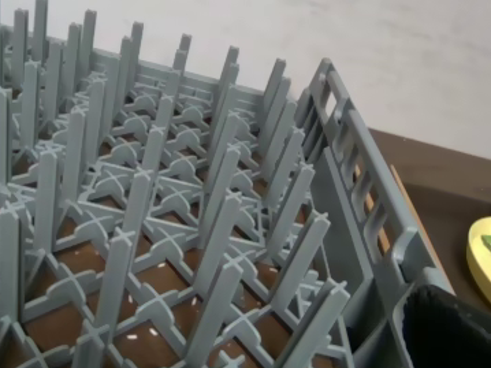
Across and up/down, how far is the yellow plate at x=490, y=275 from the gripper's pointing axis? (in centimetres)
26.0 cm right; 19.1 cm down.
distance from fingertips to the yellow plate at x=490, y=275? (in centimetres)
39.5 cm.
